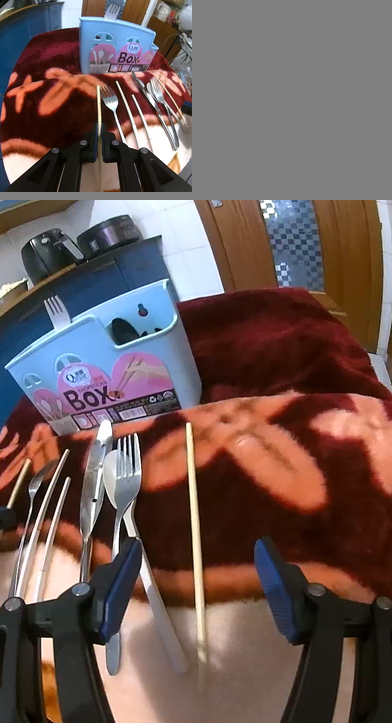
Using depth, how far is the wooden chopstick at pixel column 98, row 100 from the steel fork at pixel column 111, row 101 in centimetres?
2 cm

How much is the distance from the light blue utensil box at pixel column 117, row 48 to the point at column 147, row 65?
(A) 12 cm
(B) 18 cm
(A)

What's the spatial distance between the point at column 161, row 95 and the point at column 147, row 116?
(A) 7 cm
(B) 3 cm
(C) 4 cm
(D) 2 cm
(A)

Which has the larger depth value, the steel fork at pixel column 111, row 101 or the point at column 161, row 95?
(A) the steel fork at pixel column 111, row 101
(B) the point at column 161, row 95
(B)

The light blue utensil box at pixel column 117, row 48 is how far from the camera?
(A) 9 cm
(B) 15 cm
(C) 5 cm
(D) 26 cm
(B)

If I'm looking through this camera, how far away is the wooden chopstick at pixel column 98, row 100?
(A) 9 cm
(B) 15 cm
(B)

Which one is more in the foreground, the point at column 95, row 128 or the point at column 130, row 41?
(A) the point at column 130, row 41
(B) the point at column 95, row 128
(B)

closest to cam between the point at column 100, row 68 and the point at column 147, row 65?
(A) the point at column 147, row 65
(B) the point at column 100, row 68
(B)

